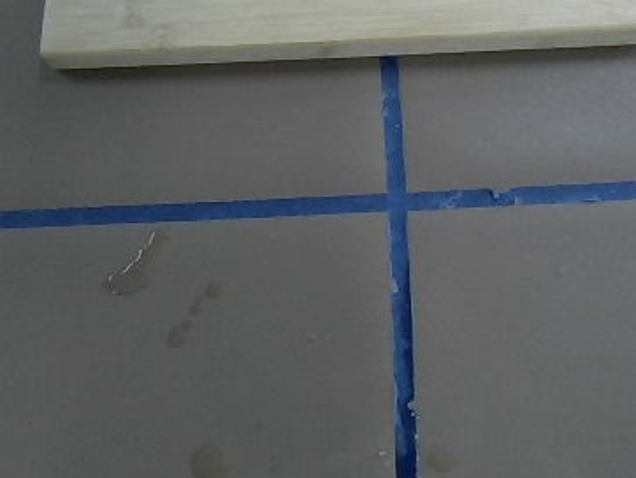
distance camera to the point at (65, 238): 436 mm.
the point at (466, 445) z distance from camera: 378 mm.
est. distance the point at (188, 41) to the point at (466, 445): 252 mm.
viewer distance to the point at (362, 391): 392 mm.
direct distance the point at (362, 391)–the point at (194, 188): 139 mm.
